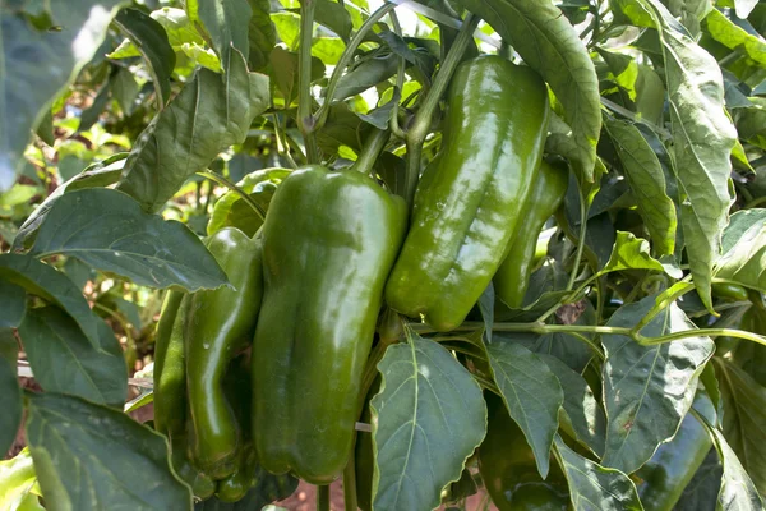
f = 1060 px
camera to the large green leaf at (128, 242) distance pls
About 455 millimetres.

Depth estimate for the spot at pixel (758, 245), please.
About 548 millimetres.

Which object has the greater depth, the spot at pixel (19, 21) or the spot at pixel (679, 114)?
The spot at pixel (679, 114).

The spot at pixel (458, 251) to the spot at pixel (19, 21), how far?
About 231 millimetres.

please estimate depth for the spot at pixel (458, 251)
About 501 millimetres.

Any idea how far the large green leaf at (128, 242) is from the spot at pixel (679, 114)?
About 251 millimetres.

